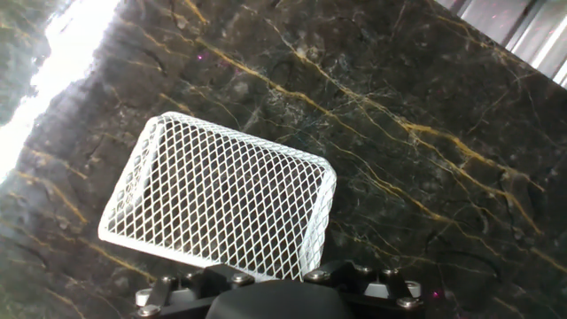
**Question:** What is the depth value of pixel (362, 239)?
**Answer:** Roughly 26.3 cm.

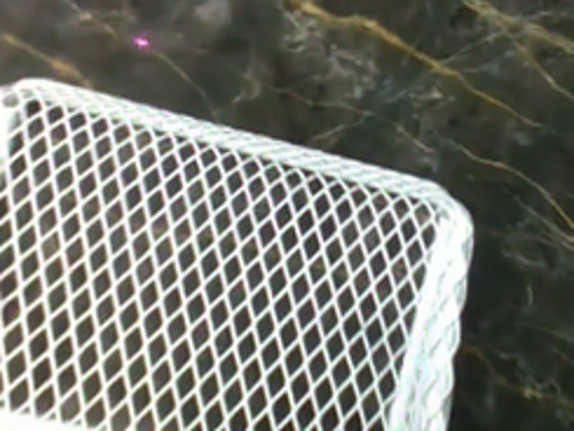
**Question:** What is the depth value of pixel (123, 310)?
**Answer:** Roughly 25.9 cm.

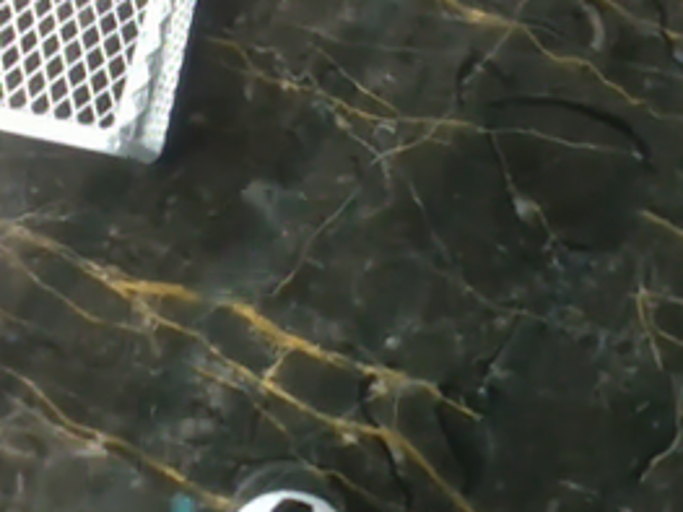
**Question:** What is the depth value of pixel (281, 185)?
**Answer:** Roughly 31.3 cm.

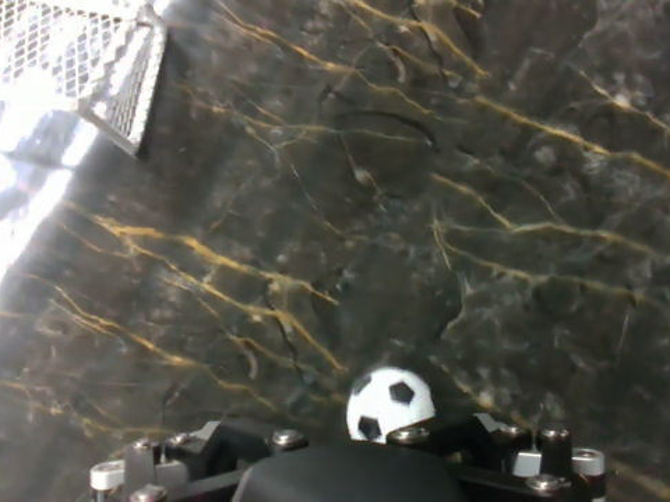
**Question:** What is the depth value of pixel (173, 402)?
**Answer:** Roughly 27.1 cm.

